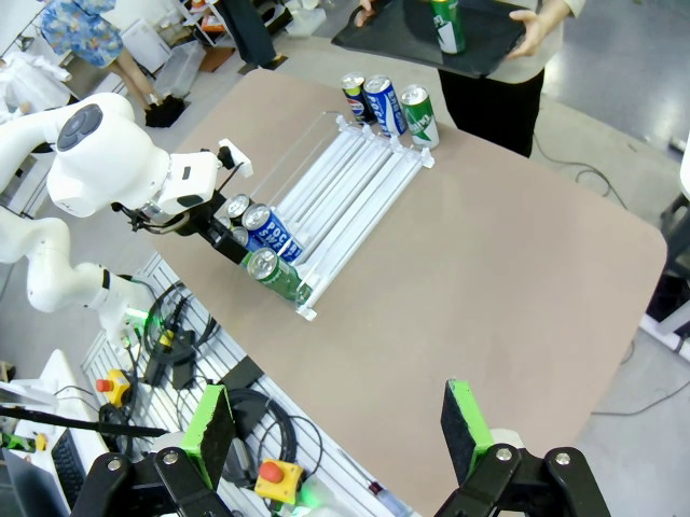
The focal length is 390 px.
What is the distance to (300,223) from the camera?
0.768 metres

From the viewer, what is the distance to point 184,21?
3.111m

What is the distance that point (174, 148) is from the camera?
8.647 ft

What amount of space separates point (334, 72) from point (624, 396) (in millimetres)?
2387

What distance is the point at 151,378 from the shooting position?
2.983ft

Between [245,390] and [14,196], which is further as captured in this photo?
[14,196]

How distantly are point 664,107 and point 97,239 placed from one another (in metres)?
3.900

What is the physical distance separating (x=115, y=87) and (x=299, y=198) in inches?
160.92

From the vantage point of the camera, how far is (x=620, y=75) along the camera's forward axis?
1.622 metres

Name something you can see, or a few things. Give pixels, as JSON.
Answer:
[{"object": "dark tray", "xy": [394, 32]}]

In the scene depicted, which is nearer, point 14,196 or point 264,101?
point 264,101

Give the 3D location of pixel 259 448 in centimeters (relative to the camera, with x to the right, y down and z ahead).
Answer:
(-18.7, 38.6, 76.8)

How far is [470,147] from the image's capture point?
2.313 ft

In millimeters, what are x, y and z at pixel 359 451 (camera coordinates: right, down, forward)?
(20, 284, 564)

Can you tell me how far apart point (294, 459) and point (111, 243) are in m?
2.508

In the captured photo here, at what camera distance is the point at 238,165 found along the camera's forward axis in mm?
523

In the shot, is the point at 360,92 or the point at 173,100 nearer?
the point at 360,92

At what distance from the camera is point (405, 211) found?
2.298 ft
